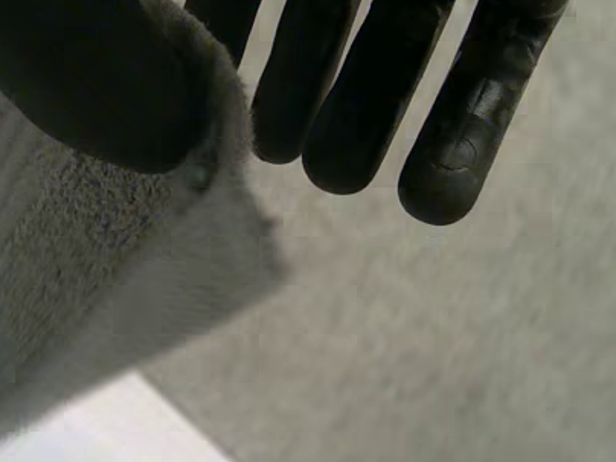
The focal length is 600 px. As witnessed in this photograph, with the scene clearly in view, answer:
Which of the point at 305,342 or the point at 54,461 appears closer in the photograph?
the point at 54,461

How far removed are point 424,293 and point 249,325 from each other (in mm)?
212

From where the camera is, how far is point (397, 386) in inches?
29.28

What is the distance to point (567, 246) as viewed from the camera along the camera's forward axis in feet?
2.35

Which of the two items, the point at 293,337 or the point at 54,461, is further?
the point at 293,337

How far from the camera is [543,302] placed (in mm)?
726

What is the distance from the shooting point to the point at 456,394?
74.4cm

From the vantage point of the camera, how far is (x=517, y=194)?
707mm

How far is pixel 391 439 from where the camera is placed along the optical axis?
75.5cm

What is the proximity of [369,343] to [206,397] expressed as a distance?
213mm

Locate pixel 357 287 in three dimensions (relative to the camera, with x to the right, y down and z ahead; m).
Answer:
(0.057, 0.066, 0.725)

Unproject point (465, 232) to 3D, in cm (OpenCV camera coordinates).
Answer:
(18.1, 0.1, 71.4)

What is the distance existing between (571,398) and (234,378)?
401 millimetres

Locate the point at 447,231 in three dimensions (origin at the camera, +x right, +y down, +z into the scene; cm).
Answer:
(16.0, -0.1, 71.3)

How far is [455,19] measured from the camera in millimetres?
673

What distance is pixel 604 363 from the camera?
0.74 m

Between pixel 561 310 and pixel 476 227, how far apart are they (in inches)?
5.46

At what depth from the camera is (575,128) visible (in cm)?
69.5

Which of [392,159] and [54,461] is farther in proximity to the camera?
[392,159]

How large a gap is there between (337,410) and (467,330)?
7.24 inches

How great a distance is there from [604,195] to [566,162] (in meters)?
0.06
